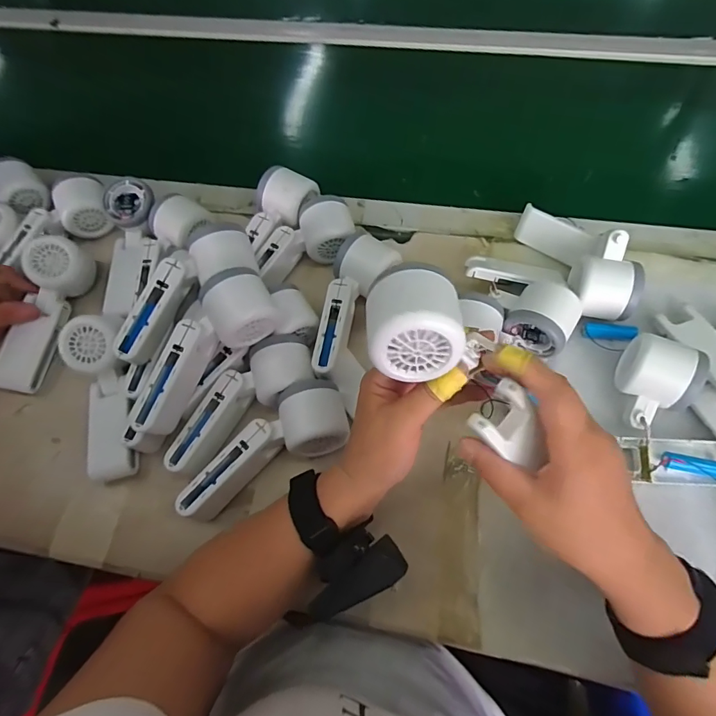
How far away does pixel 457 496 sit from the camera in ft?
1.313

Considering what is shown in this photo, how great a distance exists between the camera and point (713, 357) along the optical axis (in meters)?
0.407

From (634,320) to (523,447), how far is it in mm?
269

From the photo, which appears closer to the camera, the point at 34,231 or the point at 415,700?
the point at 415,700

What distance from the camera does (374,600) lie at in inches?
14.61

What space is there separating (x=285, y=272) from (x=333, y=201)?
0.092m

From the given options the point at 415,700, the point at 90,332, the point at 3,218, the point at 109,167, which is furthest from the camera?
the point at 109,167

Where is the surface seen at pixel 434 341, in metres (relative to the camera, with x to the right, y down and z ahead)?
(0.044, -0.009, 0.257)

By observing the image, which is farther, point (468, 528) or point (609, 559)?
point (468, 528)

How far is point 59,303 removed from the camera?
1.525 ft

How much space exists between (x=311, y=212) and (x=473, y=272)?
0.180 m

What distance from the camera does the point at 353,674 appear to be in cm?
38.5

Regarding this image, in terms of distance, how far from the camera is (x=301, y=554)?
0.324m

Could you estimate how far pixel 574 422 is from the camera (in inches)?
9.94

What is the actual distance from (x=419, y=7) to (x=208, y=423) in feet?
4.230

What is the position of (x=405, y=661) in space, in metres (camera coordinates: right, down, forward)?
(0.044, 0.277, 0.405)

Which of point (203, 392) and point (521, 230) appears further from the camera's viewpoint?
point (521, 230)

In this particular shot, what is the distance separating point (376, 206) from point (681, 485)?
16.50 inches

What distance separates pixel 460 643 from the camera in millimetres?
356

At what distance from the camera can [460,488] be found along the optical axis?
401mm

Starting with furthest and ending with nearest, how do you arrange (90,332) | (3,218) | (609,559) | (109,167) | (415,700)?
(109,167), (3,218), (90,332), (415,700), (609,559)

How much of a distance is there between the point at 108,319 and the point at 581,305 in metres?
0.463

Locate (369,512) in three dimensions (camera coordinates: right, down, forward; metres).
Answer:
(0.009, 0.117, 0.338)
